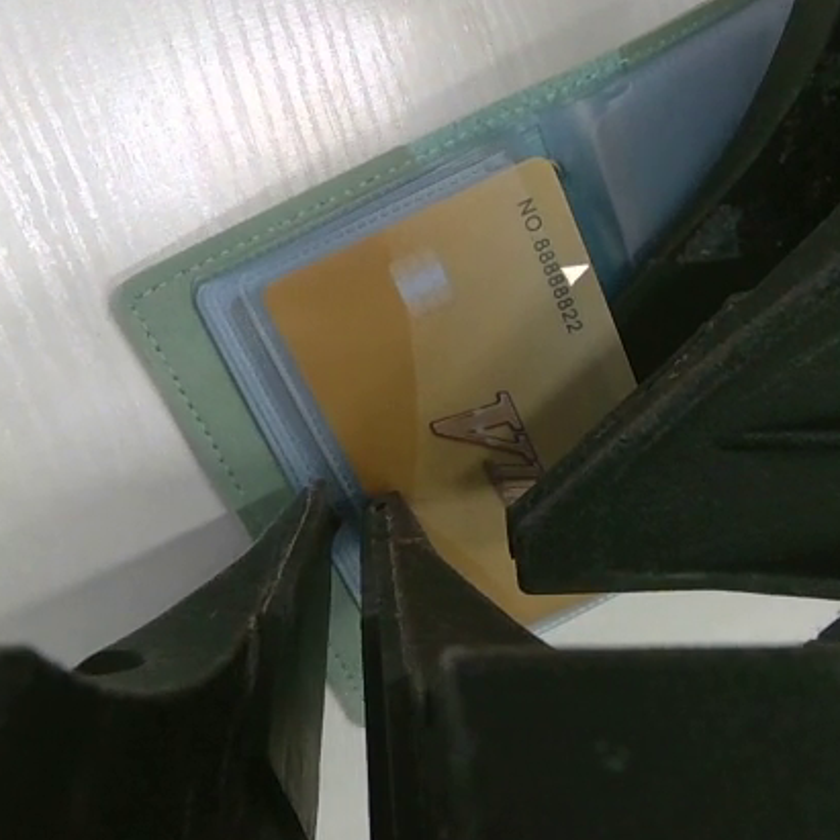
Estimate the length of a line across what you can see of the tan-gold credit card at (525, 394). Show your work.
Physical size: about 5.4 cm
Edge pixels: (357, 476), (622, 348)
Size in pixels = sqrt((622 - 357)^2 + (476 - 348)^2) = 294 px
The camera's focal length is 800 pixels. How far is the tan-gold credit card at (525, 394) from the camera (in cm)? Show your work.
Depth = focal length * physical size / size in pixels = 800 * 5.4 / 294 = 14.7 cm
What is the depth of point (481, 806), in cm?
3.1
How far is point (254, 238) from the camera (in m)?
0.15
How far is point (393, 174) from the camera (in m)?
0.15
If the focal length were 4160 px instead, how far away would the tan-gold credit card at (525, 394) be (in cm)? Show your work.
Depth = focal length * physical size / size in pixels = 4160 * 5.4 / 294 = 76.4 cm
